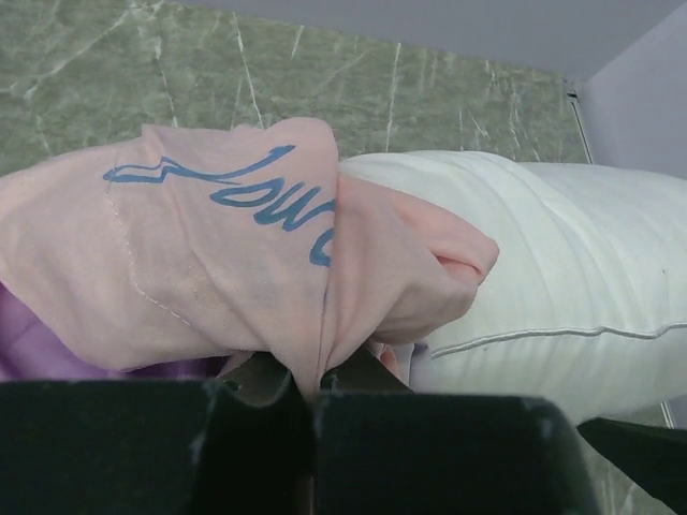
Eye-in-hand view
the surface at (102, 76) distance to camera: 18.0 inches
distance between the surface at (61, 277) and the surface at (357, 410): 4.0 inches
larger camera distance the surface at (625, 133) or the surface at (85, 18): The surface at (625, 133)
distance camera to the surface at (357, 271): 3.9 inches
